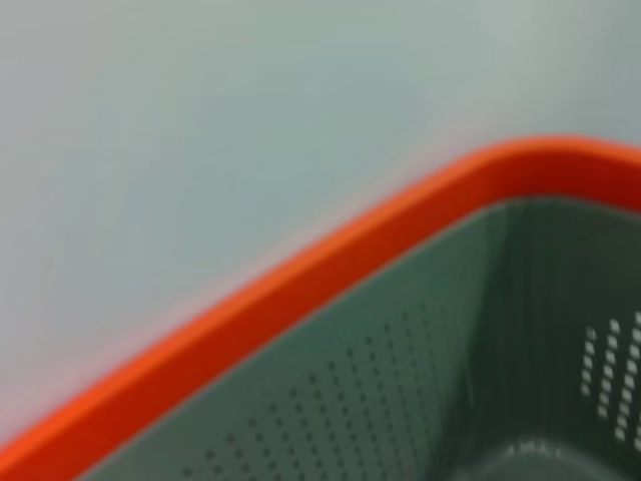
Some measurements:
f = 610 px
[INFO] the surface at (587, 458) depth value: 34.6 cm
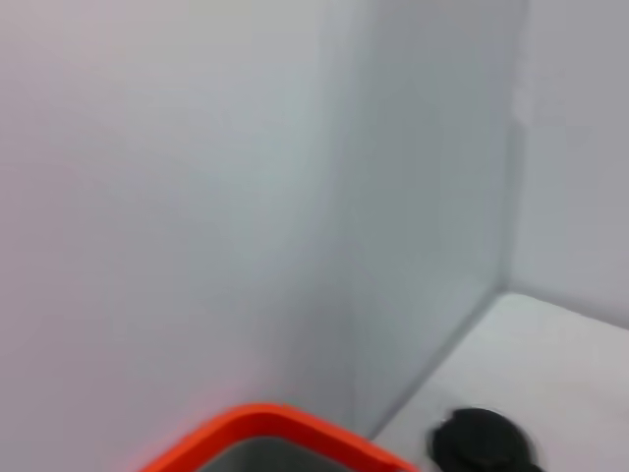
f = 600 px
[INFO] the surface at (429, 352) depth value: 70.7 cm
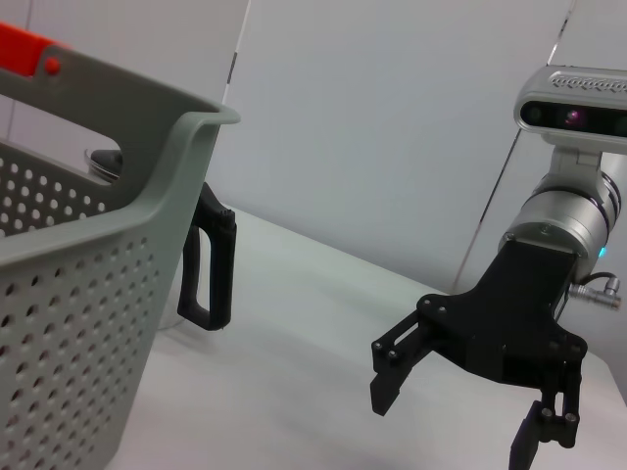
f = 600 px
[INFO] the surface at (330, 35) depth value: 77.1 cm
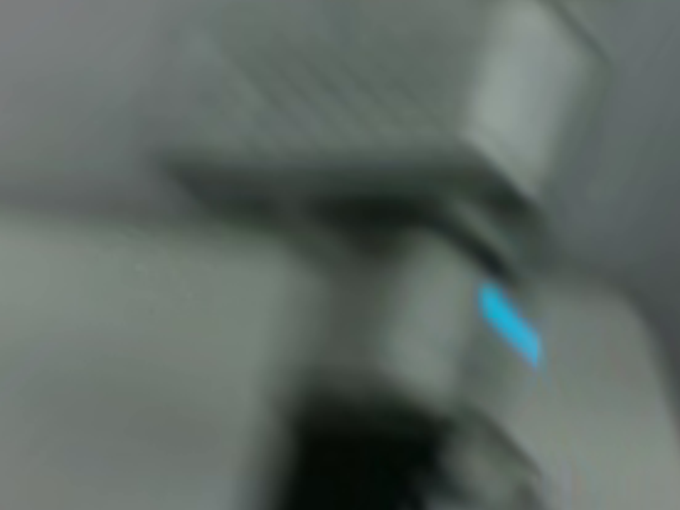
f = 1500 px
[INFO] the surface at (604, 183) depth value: 79.6 cm
